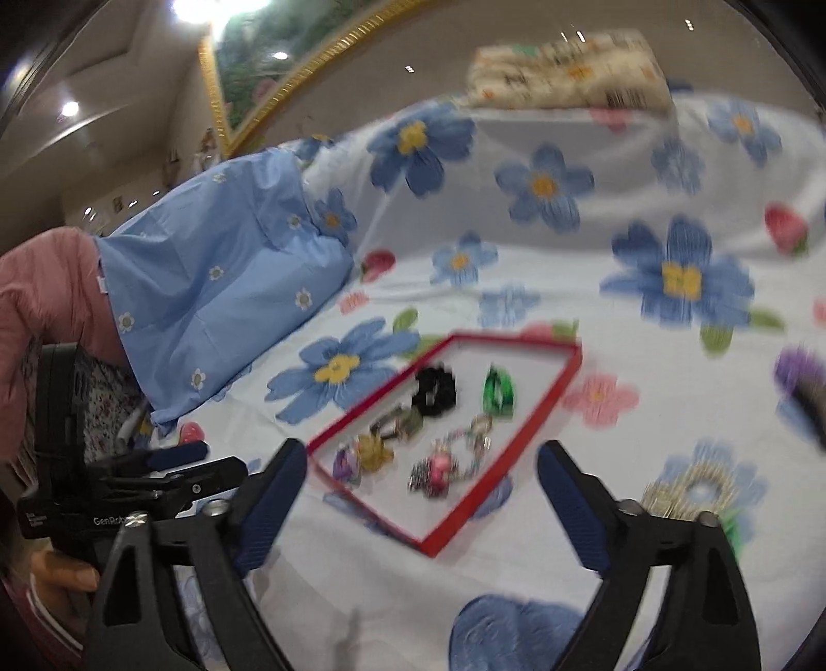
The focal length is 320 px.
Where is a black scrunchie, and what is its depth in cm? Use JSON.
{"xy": [434, 397], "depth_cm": 38.0}
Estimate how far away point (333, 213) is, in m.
0.79
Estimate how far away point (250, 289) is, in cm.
68.6
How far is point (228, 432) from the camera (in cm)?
44.5
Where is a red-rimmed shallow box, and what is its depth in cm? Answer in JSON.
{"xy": [540, 366], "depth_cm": 37.6}
